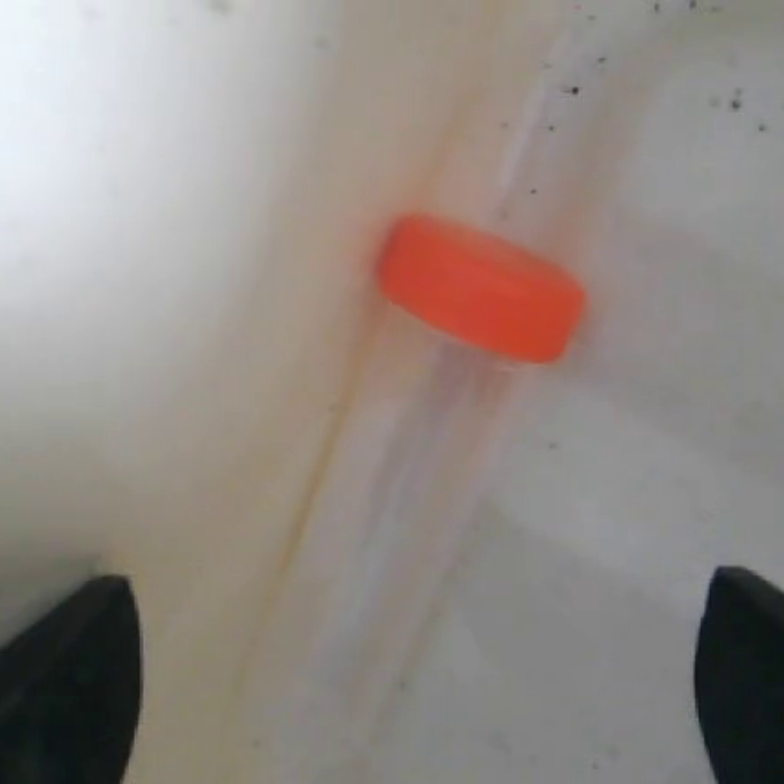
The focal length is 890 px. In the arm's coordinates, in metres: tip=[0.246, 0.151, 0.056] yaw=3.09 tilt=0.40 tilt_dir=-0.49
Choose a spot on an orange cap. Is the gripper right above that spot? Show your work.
Orange cap: pixel (480, 289)
Where the gripper would land: (515, 518)
Offset right in the picture ≈ -0.001 m
Offset up in the picture ≈ 0.044 m
Picture right, in the arm's axes = (cos(yaw), sin(yaw)) = (cos(3.09), sin(3.09)) = (-0.999, 0.052)
Picture up, in the arm's axes = (-sin(yaw), cos(yaw)) = (-0.052, -0.999)
Move = offset right × picture right + offset up × picture up = -0.001 × (-0.999, 0.052) + 0.044 × (-0.052, -0.999) = (-0.001, -0.044) m
Goal = tip + move = (0.246, 0.151) + (-0.001, -0.044) = (0.245, 0.107) m
Distance to move = √((-0.001)² + (-0.044)²) = 0.044 m
Lined up (within 0.02 m)? 0.044 ≥ 0.02, so no
